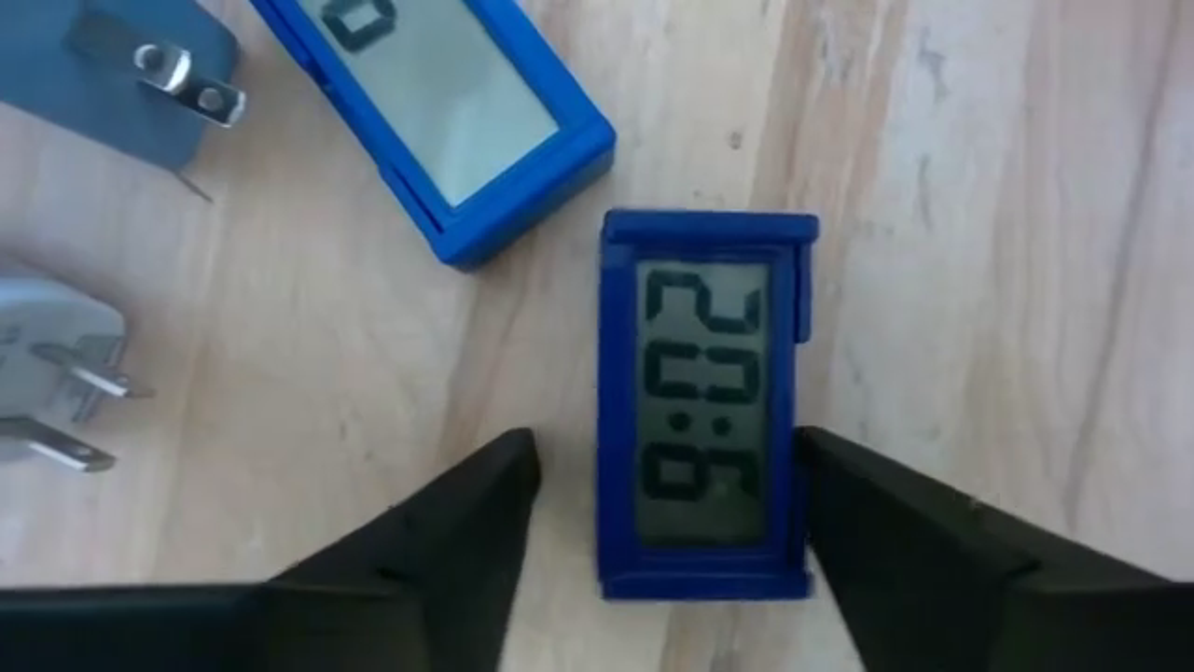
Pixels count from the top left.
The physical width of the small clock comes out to 3 centimetres.
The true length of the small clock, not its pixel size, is 6 centimetres.
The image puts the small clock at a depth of 9 centimetres.
